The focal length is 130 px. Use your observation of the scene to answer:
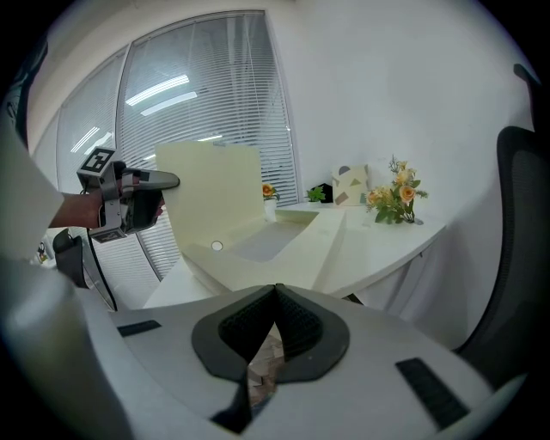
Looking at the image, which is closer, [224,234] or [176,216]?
[176,216]

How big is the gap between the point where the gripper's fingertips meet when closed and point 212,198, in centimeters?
24.6

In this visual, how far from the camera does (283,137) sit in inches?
27.15

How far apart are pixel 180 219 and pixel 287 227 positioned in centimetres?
27.5

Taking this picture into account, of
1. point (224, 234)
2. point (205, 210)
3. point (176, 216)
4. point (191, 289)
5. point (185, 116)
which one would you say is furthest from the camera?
point (185, 116)

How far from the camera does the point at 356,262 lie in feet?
0.70

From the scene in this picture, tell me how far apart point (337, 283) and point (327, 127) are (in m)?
0.82

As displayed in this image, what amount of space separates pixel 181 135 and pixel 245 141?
367 mm

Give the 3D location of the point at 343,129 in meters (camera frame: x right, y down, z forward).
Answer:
(0.374, -0.505, 0.593)

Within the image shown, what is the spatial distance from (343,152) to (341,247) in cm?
64.4

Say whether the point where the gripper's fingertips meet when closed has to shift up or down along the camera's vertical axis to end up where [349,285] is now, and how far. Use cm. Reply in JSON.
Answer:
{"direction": "down", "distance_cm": 4.8}

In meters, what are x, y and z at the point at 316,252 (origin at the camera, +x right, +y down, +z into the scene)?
(0.052, 0.042, 0.159)

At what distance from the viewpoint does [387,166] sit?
0.44 meters

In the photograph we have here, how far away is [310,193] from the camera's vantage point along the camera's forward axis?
55.1 cm

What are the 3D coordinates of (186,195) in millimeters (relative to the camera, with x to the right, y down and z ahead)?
(-185, -50, 236)

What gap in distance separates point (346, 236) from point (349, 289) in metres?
0.17

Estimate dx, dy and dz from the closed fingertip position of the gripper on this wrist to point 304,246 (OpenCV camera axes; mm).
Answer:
(46, -16, 69)

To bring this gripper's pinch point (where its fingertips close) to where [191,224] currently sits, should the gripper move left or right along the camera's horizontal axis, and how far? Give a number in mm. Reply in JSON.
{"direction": "left", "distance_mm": 177}

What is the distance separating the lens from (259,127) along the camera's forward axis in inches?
25.39

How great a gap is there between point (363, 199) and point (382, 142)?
275mm

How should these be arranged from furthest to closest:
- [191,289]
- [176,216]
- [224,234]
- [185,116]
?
[185,116] → [224,234] → [176,216] → [191,289]

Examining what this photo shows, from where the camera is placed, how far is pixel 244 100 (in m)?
0.58

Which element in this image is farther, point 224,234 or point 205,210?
point 224,234

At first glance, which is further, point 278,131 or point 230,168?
point 278,131

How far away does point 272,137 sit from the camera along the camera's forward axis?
676 mm

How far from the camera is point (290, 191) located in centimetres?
77.6

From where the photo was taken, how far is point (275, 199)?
600mm
